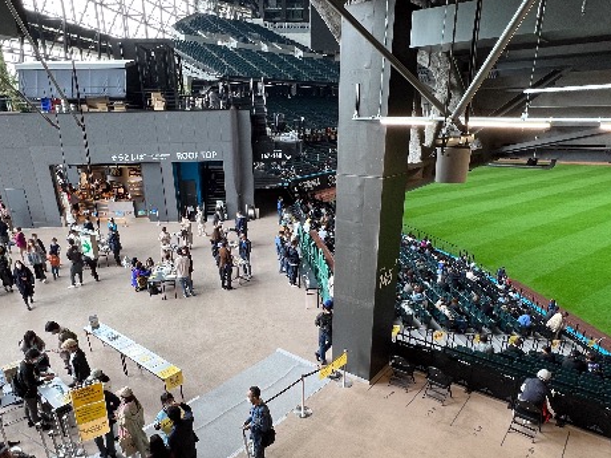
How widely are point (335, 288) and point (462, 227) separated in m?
19.1

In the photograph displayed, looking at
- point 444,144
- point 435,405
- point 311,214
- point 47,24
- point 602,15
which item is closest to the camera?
point 444,144

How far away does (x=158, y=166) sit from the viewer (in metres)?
21.6

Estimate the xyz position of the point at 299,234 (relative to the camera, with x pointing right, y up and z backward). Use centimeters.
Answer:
(-25, -32, -1647)

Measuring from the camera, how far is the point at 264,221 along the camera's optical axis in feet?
74.1

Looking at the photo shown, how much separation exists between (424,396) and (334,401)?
1.71m

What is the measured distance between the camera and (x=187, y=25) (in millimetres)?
50066

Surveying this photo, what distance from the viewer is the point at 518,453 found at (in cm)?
662

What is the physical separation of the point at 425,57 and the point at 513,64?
3.06 m

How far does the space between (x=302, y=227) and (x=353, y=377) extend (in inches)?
347

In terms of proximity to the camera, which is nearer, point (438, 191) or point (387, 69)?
point (387, 69)

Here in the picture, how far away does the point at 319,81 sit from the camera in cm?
4737

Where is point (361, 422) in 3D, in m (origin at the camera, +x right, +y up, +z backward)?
(0.97, -3.39, -7.35)

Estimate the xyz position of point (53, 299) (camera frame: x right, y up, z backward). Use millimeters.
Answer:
(-7438, -2132, -12666)

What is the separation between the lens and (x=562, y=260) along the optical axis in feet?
65.4

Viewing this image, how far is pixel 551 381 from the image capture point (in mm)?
7768

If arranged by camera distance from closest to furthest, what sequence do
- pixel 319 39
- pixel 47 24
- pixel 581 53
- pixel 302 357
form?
pixel 302 357 < pixel 581 53 < pixel 319 39 < pixel 47 24

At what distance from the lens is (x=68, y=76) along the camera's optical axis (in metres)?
23.6

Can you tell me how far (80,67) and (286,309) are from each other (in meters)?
19.8

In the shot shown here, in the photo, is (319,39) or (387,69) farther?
(319,39)

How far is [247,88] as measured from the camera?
36.1 meters

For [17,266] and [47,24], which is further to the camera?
[47,24]

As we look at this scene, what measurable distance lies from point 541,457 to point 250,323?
6.98 m
